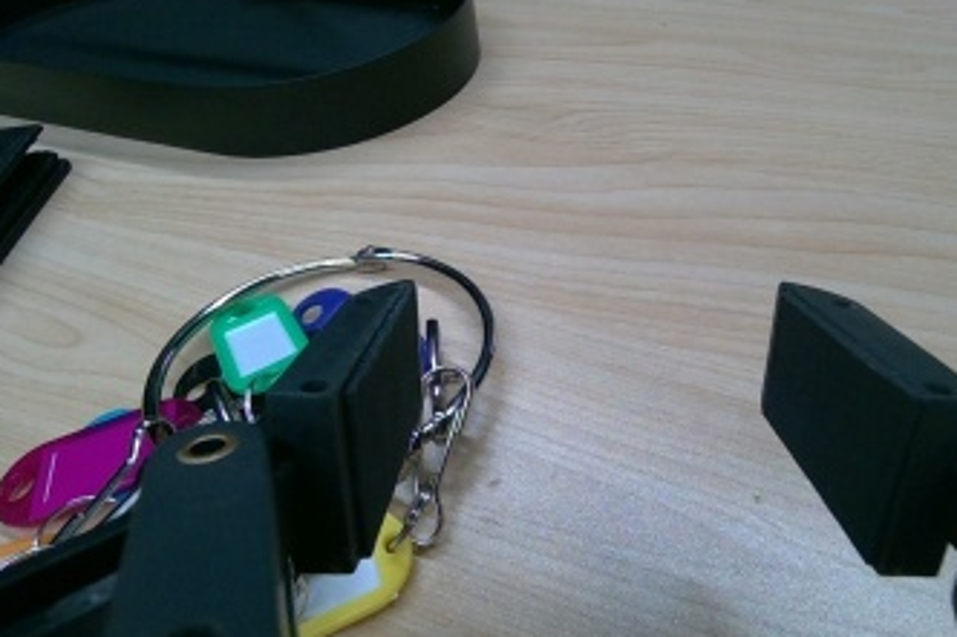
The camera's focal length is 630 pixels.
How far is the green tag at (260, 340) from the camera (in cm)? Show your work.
Actual span ≈ 2.1 cm
Edge pixels: (219, 364), (294, 322)
Apparent span = sqrt((294 - 219)^2 + (364 - 322)^2) = 86 px
Depth = focal length * actual span / apparent span = 630 * 2.1 / 86 = 15.4 cm
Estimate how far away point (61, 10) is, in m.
0.37
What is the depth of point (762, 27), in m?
0.30
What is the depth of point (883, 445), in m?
0.07
